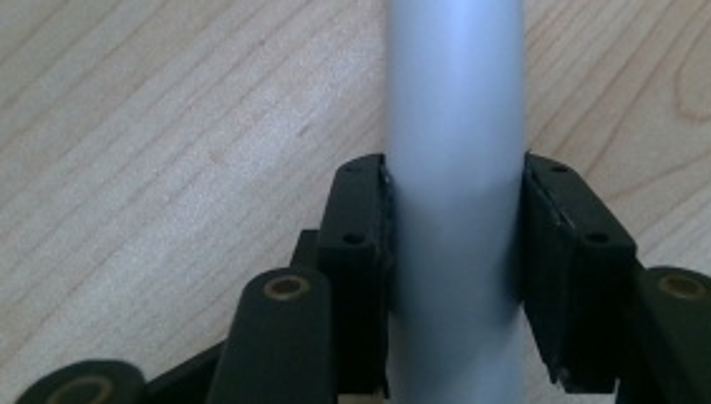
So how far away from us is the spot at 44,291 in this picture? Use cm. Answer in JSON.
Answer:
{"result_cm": 11.6}
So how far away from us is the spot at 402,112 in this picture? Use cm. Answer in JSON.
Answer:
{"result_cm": 8.6}
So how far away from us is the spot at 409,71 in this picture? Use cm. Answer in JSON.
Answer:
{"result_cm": 8.4}
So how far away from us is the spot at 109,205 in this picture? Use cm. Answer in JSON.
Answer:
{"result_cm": 11.4}
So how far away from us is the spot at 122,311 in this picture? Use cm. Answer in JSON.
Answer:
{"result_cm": 11.5}
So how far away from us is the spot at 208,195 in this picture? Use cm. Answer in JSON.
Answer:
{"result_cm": 11.3}
